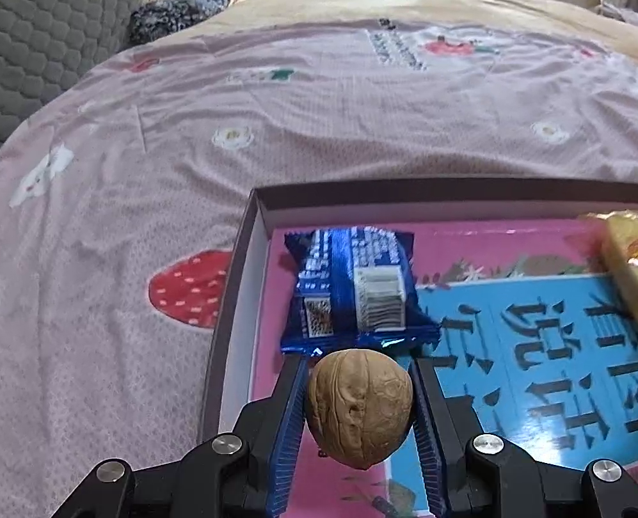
What is the depth value of the spot at pixel (505, 352) (cm)?
17.1 centimetres
Next: the spot at pixel (548, 15) or the spot at pixel (382, 90), which is closer to the camera?
the spot at pixel (382, 90)
How far from the camera would you say the spot at pixel (413, 394) is (cm)?
10.4 centimetres
Give an estimate of the distance between the spot at pixel (548, 15) and the spot at pixel (505, 352). (in cm)
107.6 centimetres
